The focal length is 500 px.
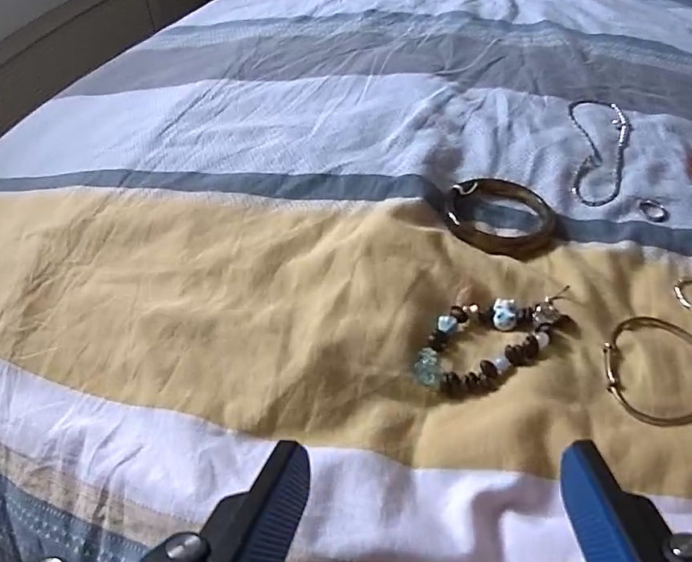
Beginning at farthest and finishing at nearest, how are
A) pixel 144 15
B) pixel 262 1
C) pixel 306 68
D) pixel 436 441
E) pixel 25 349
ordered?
pixel 144 15 > pixel 262 1 > pixel 306 68 > pixel 25 349 > pixel 436 441

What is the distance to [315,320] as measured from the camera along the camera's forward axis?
0.27 meters

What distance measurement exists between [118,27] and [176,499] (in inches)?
63.52

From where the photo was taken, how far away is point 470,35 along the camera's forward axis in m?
0.57

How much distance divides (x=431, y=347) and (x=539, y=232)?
11.2 centimetres

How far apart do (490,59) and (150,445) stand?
506 mm

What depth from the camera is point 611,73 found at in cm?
46.5

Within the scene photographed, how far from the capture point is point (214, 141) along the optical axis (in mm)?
434

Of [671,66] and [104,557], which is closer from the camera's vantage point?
[104,557]

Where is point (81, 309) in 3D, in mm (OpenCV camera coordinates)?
(-188, 16, 314)

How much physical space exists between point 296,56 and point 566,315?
0.47 meters

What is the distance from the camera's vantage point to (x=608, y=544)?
0.07 metres

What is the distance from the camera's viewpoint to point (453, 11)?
649 millimetres

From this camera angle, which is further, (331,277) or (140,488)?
(331,277)

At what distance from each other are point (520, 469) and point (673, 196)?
25.5 centimetres

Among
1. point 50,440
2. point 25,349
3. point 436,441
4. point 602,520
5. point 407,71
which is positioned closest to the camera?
point 602,520

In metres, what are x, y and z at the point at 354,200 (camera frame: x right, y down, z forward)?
(0.005, -0.056, 0.343)

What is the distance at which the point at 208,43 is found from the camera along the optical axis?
0.67 m

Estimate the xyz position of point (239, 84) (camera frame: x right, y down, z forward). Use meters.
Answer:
(-0.127, -0.221, 0.522)

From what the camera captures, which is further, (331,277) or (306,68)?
(306,68)

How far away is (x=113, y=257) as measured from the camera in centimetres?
34.5

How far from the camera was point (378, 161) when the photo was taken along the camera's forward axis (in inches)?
14.52

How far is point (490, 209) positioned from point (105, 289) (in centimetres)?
27.5
